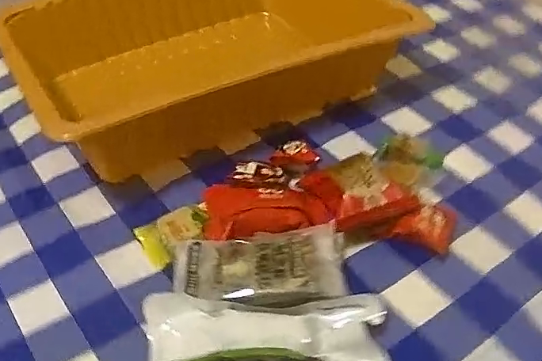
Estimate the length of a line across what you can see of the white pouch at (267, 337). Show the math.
True size ≈ 10.7 cm
Edges: (147, 336), (374, 338)
Apparent size = sqrt((374 - 147)^2 + (338 - 336)^2) = 227 px
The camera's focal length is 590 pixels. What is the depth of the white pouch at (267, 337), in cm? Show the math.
Depth = focal length * true size / apparent size = 590 * 10.7 / 227 = 27.8 cm
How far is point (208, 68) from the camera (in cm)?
45.2
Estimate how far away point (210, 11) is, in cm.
48.9
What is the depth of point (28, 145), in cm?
40.3
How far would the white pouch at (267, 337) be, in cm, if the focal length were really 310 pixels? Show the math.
Depth = focal length * true size / apparent size = 310 * 10.7 / 227 = 14.6 cm
